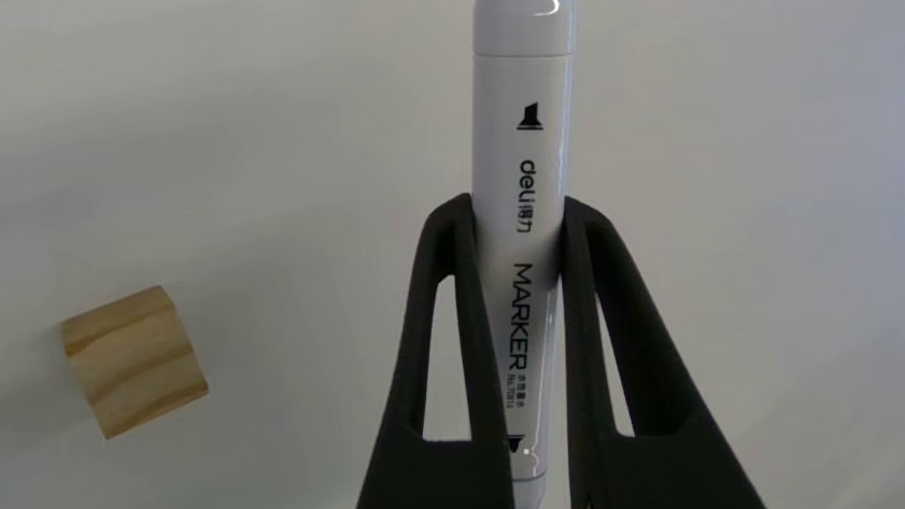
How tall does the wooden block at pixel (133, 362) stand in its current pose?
2.4 centimetres
